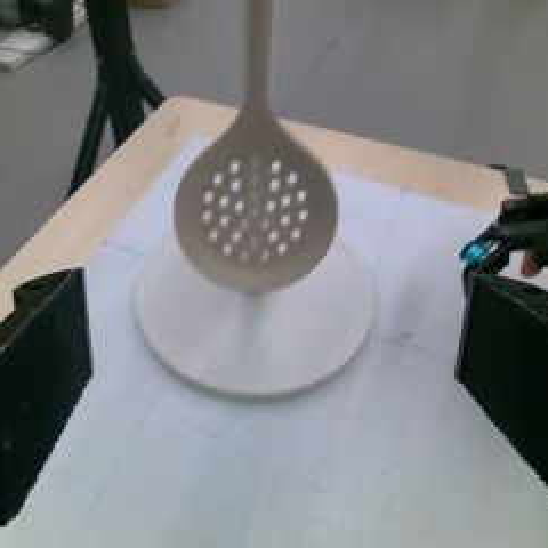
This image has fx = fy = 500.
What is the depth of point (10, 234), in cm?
140.2
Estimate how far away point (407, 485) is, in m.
0.337
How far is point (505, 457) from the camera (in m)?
0.347
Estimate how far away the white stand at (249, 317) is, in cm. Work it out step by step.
True size: about 19.4 cm
Opposite edges: (137, 316), (370, 319)
Apparent size = sqrt((370 - 137)^2 + (319 - 316)^2) = 233 px
Distance = focal length * true size / apparent size = 500 * 19.4 / 233 = 41.6 cm
